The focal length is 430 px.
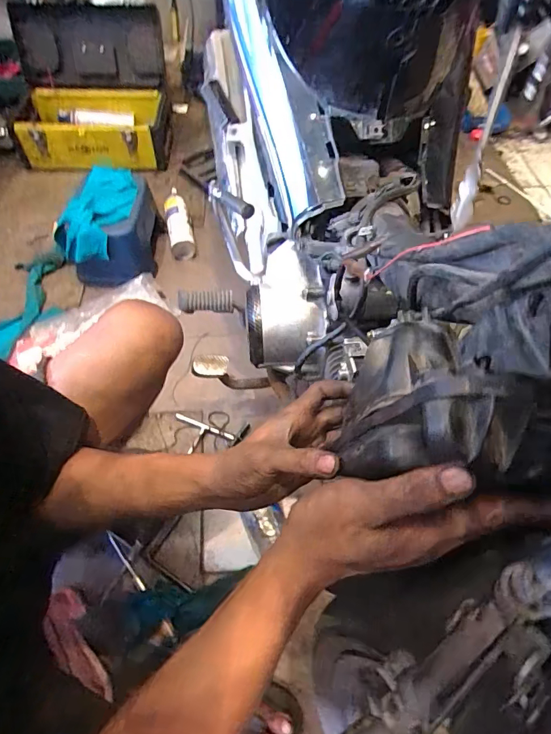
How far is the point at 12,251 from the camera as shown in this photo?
4.144 ft

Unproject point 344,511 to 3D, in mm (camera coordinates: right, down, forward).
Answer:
(39, 81, 239)

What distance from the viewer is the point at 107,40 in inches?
60.21

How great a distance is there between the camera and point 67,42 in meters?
1.57

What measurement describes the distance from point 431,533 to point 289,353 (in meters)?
0.40

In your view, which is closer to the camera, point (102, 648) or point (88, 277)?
point (102, 648)

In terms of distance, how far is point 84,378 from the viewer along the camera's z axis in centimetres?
50.9

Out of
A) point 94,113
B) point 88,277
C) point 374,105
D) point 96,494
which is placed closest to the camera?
point 96,494

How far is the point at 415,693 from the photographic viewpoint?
216 millimetres

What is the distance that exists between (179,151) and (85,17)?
622 mm

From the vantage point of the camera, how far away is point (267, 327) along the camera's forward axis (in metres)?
0.62

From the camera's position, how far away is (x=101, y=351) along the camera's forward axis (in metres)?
0.53

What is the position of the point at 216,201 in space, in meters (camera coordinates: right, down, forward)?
(-0.096, -0.271, 0.697)

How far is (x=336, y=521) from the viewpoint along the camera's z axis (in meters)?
0.24

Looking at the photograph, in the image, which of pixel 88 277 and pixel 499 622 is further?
pixel 88 277

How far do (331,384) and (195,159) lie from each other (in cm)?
136.0

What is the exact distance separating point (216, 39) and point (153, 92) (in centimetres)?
53.6

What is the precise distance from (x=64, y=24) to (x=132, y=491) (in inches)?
75.33

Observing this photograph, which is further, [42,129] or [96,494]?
[42,129]

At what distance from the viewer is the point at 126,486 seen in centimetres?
39.9

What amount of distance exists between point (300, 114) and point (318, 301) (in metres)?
0.24

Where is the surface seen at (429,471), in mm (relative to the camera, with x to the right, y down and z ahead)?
(81, 55, 225)

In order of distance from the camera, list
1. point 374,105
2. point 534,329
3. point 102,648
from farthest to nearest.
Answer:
point 102,648, point 374,105, point 534,329
